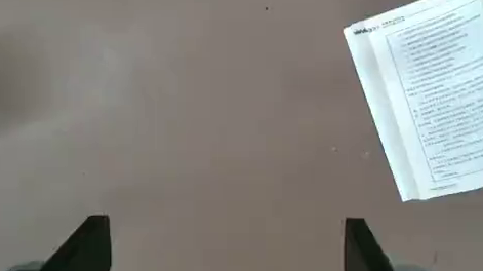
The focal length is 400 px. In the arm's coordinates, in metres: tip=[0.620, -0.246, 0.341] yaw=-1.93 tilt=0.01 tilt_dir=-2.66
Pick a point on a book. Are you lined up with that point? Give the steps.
Book: pixel (454, 87)
Where the gripper would land: (247, 98)
Offset right in the picture ≈ 0.238 m
Offset up in the picture ≈ 0.017 m
Picture right, in the arm's axes = (cos(yaw), sin(yaw)) = (cos(-1.93), sin(-1.93)) = (-0.352, -0.936)
Picture up, in the arm's axes = (-sin(yaw), cos(yaw)) = (0.936, -0.352)
Move = offset right * picture right + offset up * picture up = 0.238 * (-0.352, -0.936) + 0.017 * (0.936, -0.352) = (-0.068, -0.229) m
New position = tip + move = (0.620, -0.246) + (-0.068, -0.229) = (0.552, -0.475) m
Length of the move = sqrt((-0.068)^2 + (-0.229)^2) = 0.239 m
Lined up (within 0.02 m)? 0.239 >= 0.02, so no
